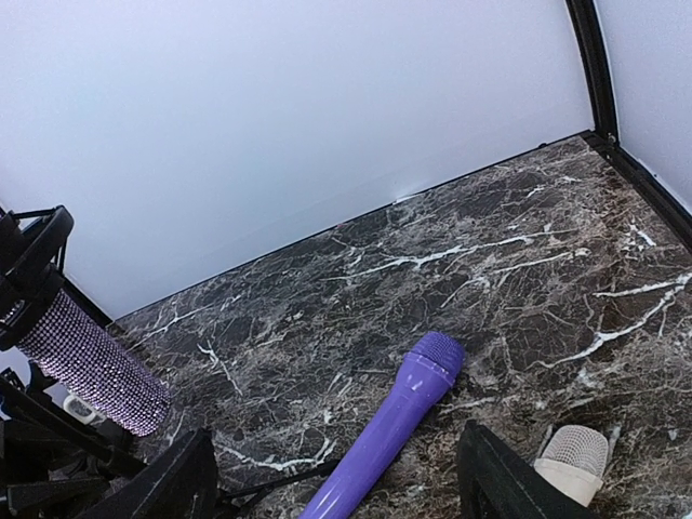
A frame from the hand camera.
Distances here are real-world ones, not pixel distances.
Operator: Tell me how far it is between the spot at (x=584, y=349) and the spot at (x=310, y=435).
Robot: approximately 26.2 cm
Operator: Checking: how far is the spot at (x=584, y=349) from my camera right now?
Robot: approximately 25.3 cm
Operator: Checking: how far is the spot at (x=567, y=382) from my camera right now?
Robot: approximately 24.3 cm
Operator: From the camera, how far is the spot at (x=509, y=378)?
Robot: approximately 27.5 cm
